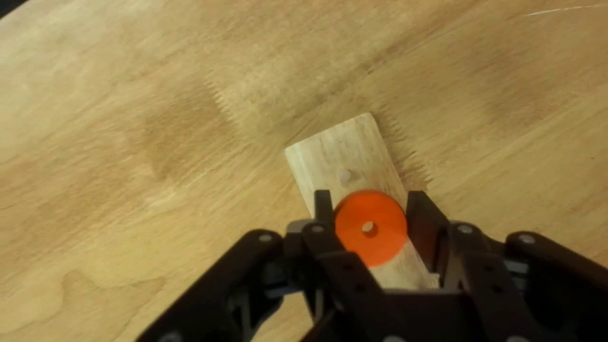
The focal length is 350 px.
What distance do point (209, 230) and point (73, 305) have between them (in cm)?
9.8

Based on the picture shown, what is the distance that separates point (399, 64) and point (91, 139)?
7.52 inches

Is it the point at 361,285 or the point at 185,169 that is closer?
the point at 361,285

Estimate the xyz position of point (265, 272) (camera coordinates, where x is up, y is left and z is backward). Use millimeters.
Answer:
(-32, 13, -110)

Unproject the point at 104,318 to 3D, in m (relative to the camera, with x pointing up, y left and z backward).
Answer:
(-0.091, 0.125, -0.217)

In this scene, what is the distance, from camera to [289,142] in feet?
0.683

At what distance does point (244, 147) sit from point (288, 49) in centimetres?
6.3

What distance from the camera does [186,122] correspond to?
211 millimetres

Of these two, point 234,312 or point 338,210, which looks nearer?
point 234,312

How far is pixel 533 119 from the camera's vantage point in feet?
0.660

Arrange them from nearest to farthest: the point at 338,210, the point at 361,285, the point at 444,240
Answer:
the point at 361,285
the point at 444,240
the point at 338,210

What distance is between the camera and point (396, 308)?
8.6cm

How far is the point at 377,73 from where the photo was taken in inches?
8.05

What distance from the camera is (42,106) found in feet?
0.703

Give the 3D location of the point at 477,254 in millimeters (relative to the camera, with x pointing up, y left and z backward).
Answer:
(-24, -50, -102)

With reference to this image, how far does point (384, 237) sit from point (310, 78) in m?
0.102

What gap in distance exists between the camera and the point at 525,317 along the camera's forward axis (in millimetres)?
76

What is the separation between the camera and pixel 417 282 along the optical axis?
19.4 centimetres

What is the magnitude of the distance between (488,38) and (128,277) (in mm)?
258

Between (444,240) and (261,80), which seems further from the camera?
(261,80)

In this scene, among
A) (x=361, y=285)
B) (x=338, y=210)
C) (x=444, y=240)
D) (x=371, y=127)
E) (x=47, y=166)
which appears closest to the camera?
(x=361, y=285)

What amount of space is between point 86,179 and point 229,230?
0.309 ft

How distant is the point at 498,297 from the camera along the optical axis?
84mm
